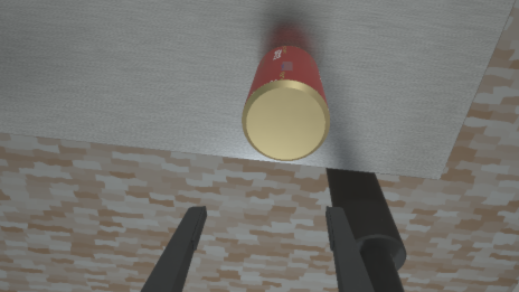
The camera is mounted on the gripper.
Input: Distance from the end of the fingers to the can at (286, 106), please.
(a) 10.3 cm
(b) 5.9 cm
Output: a
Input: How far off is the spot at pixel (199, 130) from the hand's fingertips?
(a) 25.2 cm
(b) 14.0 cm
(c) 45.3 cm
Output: a
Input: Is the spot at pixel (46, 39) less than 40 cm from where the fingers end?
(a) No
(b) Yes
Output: b
